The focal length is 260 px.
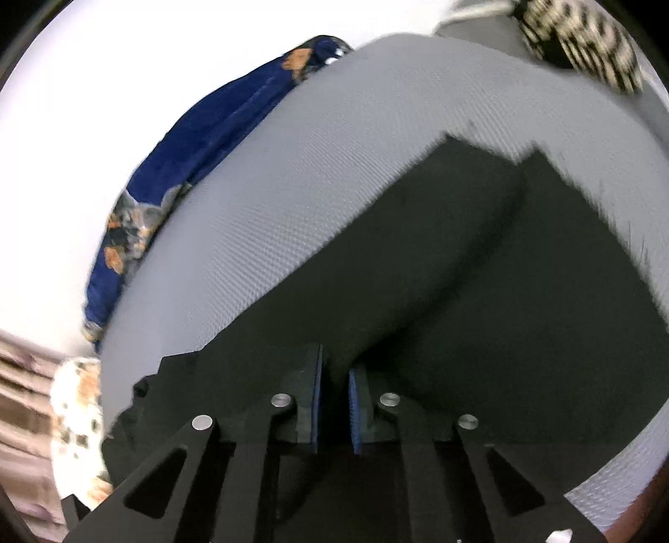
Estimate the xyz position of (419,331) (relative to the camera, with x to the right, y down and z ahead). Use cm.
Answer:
(4.2, 2.3, 11.9)

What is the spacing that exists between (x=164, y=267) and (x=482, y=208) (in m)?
0.418

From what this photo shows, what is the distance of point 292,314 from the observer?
155mm

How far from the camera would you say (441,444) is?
64 mm

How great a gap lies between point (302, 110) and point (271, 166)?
108 millimetres

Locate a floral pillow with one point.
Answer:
[79, 417]

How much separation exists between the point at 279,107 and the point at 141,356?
451 mm

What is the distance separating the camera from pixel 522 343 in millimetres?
91

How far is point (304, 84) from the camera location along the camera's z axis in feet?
1.080

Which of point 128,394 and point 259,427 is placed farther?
point 128,394

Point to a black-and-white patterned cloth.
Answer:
(585, 46)

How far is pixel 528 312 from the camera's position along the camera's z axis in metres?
0.093

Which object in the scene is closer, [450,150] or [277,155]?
[450,150]

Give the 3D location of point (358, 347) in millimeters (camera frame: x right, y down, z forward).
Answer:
(12, 30, 118)

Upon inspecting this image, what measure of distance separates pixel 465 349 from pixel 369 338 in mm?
46

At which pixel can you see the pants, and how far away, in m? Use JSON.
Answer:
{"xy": [481, 292], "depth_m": 0.110}

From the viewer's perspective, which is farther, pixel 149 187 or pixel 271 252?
pixel 149 187

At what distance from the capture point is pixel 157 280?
0.351 meters

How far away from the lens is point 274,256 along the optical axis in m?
0.204

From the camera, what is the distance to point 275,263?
0.201 metres
